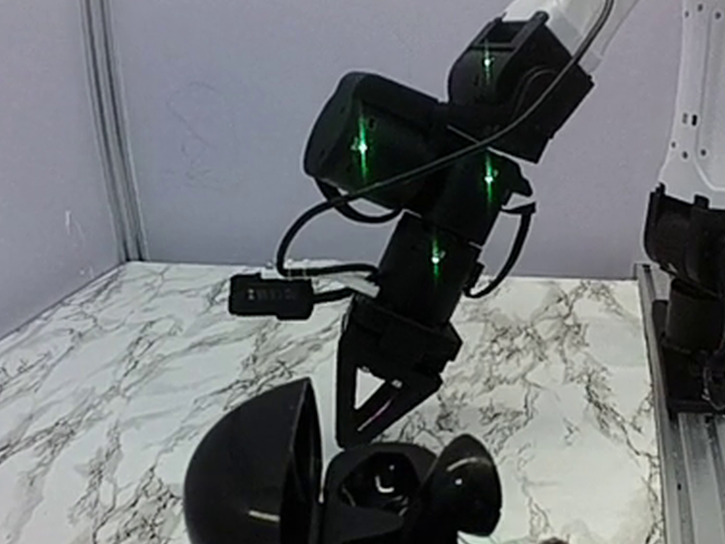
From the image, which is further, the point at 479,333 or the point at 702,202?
the point at 479,333

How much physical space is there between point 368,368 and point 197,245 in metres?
0.623

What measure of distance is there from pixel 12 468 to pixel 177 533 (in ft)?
0.587

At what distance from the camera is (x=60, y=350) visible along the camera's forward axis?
66.1 centimetres

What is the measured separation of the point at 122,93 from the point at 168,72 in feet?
0.304

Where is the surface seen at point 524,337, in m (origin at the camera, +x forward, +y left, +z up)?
(0.600, -0.153, -0.062)

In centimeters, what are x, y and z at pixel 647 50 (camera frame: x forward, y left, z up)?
(64.9, -31.6, 24.8)

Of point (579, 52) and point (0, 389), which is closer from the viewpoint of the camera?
point (579, 52)

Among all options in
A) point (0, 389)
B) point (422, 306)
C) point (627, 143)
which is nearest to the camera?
point (422, 306)

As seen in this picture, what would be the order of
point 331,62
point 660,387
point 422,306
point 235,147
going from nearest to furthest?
point 422,306 < point 660,387 < point 331,62 < point 235,147

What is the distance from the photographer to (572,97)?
14.56 inches

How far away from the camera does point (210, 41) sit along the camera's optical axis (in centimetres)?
82.3

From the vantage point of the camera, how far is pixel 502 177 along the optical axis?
38.2 cm

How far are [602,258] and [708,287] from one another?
279 millimetres

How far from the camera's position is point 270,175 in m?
0.867

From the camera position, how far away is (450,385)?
532 mm

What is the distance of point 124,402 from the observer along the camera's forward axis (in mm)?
549

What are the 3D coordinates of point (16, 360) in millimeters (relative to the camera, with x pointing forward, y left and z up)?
(645, 383, -97)

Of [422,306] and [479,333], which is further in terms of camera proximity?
[479,333]

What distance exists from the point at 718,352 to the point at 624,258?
25.6 cm

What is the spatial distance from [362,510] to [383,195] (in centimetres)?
28.3

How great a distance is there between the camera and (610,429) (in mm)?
448

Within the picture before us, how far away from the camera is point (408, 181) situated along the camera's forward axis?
365 millimetres
